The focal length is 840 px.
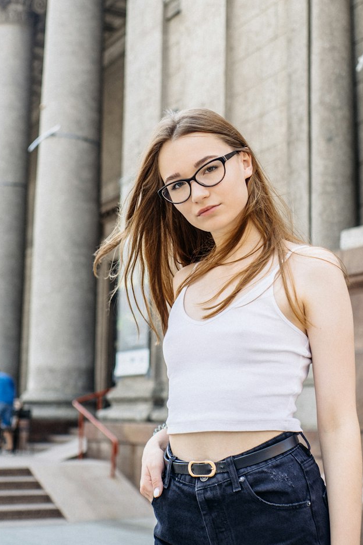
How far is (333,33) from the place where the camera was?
11.0m

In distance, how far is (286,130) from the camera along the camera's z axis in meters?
11.7

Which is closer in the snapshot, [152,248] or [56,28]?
[152,248]

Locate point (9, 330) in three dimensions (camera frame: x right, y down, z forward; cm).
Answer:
(-435, 146, 2144)

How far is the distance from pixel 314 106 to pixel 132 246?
30.2 feet

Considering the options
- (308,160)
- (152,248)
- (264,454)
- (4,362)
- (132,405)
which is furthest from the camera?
(4,362)

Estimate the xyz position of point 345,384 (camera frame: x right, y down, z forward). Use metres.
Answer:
(0.34, 0.23, 1.73)

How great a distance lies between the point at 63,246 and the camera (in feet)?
56.7

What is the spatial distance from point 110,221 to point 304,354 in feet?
83.0

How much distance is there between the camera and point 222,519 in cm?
174

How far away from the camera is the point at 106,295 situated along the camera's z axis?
84.0 feet

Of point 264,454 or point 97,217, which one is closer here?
point 264,454

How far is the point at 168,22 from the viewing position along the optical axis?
14895 millimetres

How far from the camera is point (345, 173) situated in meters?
10.8

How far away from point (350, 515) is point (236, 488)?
9.2 inches

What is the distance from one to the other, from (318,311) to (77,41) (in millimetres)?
16977

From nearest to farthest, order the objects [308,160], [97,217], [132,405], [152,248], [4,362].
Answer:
1. [152,248]
2. [308,160]
3. [132,405]
4. [97,217]
5. [4,362]

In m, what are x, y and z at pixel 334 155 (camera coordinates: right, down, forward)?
(2.00, -1.53, 10.82)

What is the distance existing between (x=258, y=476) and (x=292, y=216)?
2.56 feet

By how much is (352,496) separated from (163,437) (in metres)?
0.55

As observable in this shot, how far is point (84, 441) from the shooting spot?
1512 cm

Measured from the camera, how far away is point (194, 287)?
2.00 metres

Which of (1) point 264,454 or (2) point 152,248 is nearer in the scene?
(1) point 264,454
